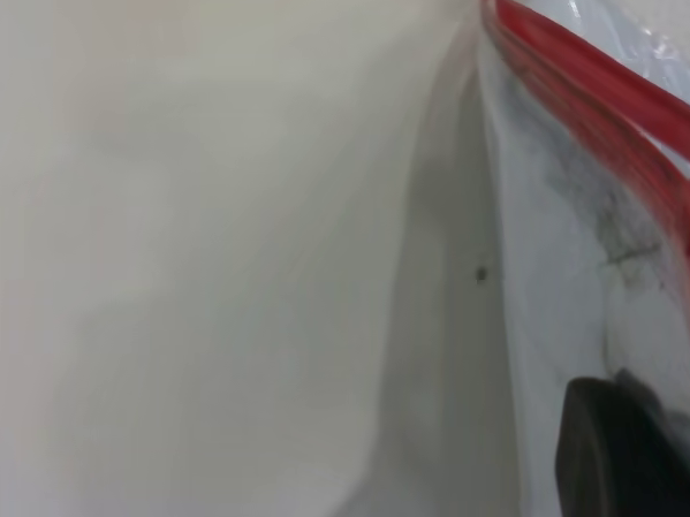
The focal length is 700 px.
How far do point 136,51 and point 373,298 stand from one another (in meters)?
0.15

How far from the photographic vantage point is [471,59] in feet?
1.08

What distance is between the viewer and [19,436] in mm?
241

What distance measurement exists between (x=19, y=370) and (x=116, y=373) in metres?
0.03

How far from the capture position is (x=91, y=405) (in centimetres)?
24.6

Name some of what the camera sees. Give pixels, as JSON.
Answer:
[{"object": "red strip", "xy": [601, 100]}]

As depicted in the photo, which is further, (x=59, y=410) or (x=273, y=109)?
(x=273, y=109)

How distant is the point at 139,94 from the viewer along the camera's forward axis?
0.30 m

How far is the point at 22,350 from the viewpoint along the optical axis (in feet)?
0.83

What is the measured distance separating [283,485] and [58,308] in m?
0.10

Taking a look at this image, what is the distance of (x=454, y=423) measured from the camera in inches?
10.06

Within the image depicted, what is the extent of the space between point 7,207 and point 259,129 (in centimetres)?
10.3

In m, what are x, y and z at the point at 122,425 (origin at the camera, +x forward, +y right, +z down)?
(0.244, -0.076, 0.057)

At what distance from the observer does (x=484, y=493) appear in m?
0.25

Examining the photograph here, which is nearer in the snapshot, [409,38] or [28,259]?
[28,259]

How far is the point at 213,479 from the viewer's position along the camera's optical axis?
23.7cm

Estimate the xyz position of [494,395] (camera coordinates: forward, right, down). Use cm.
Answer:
(26.2, 5.6, 5.1)
